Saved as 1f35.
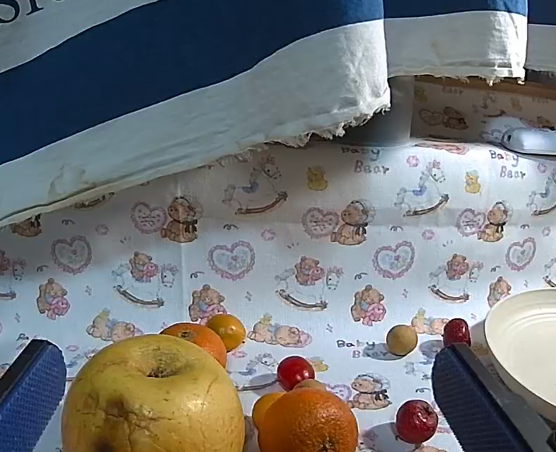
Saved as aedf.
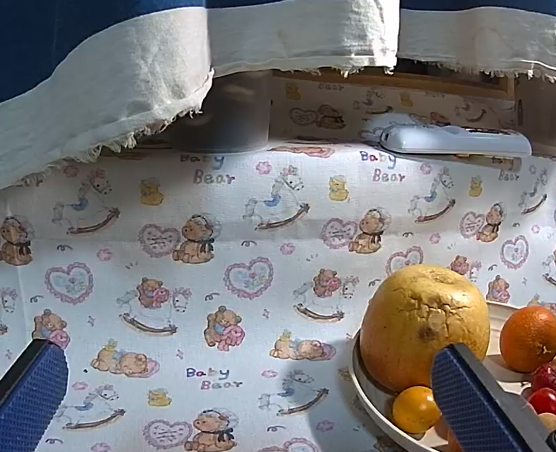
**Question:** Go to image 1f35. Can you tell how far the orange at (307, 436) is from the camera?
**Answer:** ~0.185m

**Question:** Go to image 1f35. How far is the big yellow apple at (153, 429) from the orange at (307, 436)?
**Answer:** ~0.072m

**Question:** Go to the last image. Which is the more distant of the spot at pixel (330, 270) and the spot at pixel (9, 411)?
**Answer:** the spot at pixel (330, 270)

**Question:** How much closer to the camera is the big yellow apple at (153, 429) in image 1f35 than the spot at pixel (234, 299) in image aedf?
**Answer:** 0.169m

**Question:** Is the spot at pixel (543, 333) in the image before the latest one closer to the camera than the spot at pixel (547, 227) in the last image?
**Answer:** yes

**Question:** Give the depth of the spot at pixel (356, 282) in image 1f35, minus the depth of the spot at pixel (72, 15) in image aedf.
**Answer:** 0.185m

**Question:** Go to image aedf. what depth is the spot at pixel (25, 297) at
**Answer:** ~0.278m

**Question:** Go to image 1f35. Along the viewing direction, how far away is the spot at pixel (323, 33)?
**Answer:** ~0.203m

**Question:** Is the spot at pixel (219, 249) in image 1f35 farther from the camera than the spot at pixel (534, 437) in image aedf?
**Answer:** yes

